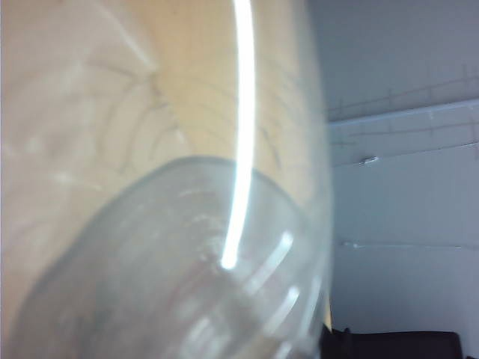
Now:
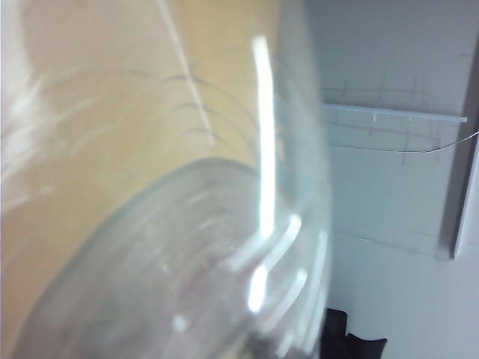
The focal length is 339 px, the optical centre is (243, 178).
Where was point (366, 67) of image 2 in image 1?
[407, 69]
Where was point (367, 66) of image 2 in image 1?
[408, 67]
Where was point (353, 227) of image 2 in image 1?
[440, 236]
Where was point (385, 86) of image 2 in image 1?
[433, 82]
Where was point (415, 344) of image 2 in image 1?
out of view
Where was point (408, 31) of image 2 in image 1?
[442, 22]
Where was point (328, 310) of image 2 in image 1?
[434, 332]
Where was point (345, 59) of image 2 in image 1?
[383, 67]
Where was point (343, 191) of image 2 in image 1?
[417, 199]
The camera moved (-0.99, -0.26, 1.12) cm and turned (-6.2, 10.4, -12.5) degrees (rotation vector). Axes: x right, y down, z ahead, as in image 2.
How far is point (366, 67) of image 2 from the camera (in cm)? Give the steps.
In image 1: (407, 69)
Lens distortion: small
Without the rotation = (407, 69) rotated by (6.2, -10.4, 12.5) degrees = (363, 68)
Parallax in x = 363 − 366 = -3 px, too small to triangulate
Depth ≈ 166.2 cm
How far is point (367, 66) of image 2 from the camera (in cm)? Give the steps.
In image 1: (408, 67)
Lens distortion: small
Without the rotation = (408, 67) rotated by (6.2, -10.4, 12.5) degrees = (365, 66)
Parallax in x = 365 − 367 = -2 px, too small to triangulate
Depth ≈ 165.9 cm
